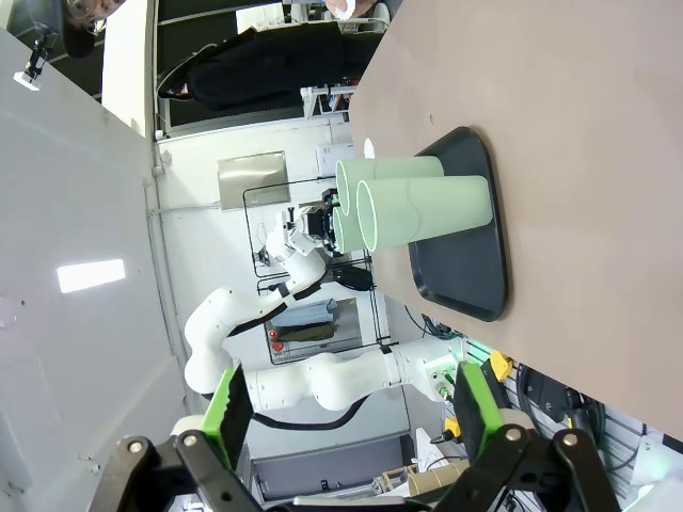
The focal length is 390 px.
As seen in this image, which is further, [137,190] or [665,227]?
[137,190]

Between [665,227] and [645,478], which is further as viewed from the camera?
[645,478]

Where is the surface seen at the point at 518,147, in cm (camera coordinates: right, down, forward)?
(19.0, -13.4, 38.3)

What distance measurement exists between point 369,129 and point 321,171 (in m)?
3.451

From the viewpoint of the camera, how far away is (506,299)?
0.452 metres

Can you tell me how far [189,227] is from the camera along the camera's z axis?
164.81 inches

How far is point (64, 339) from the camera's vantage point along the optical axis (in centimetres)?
198.1

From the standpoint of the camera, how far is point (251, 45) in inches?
80.84

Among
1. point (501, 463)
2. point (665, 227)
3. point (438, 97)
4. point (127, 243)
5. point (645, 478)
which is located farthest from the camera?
point (127, 243)

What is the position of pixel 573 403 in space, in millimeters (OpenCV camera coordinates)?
(344, 203, 490)

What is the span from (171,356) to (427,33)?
4184 millimetres

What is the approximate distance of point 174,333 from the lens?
4.072 meters

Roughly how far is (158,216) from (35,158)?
87.83 inches

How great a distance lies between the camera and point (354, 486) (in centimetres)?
473.0

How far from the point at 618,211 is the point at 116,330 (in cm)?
331.3

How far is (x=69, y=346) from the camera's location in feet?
6.686

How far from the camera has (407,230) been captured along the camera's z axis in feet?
1.422
